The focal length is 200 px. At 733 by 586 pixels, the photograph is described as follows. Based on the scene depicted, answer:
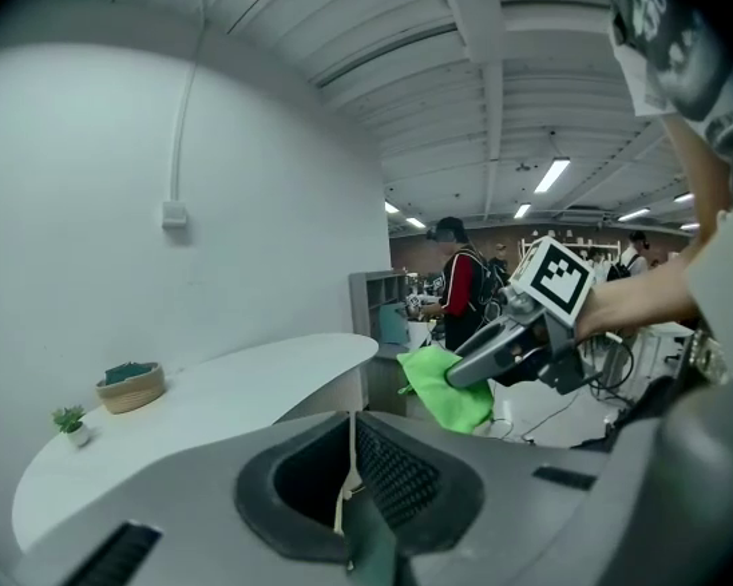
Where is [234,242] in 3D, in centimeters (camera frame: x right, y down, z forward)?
(-57.7, -23.3, 77.8)

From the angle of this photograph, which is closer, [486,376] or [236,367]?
[486,376]

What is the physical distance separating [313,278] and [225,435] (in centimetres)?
99.8

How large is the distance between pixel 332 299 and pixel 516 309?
1229 millimetres

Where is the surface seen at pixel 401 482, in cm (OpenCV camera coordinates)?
(1.6, 7.6, 6.2)

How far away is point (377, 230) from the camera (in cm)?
201.1

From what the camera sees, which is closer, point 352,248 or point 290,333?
point 290,333

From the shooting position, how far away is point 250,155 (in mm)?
827

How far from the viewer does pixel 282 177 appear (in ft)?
3.31

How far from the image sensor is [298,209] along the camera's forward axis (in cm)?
111.7

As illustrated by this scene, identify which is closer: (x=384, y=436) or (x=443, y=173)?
(x=384, y=436)

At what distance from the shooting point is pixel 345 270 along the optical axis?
1512 millimetres

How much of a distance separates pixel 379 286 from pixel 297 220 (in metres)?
0.85

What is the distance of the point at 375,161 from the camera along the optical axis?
80.46 inches

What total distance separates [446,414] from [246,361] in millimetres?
710

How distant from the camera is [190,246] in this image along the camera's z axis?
0.61m

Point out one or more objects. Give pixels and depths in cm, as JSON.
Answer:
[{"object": "cloth", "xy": [442, 384], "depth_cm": 21.5}, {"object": "table", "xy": [228, 384], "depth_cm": 48.5}]

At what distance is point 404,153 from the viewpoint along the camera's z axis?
2.42 meters
